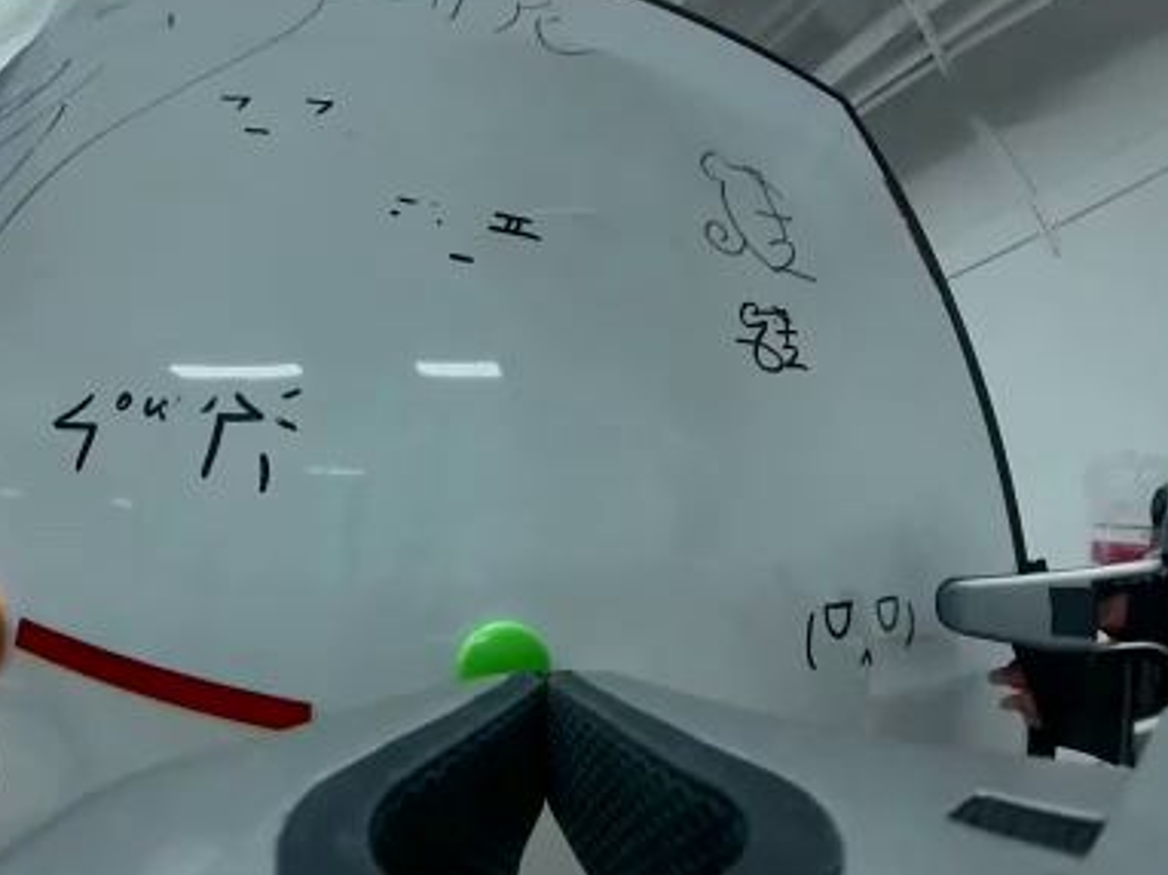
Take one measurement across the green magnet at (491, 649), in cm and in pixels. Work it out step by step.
Real span ~ 2.7 cm
Edges: (460, 653), (542, 644)
Apparent span = sqrt((542 - 460)**2 + (653 - 644)**2) = 82 px
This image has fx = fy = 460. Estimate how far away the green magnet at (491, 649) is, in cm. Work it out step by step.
Distance from the camera = focal length * real span / apparent span = 460 * 2.7 / 82 = 15.1 cm
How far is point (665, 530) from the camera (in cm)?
17.7
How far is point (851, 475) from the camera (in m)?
0.220
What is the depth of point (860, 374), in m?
0.250
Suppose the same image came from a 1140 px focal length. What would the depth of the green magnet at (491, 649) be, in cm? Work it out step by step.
Distance from the camera = focal length * real span / apparent span = 1140 * 2.7 / 82 = 37.5 cm
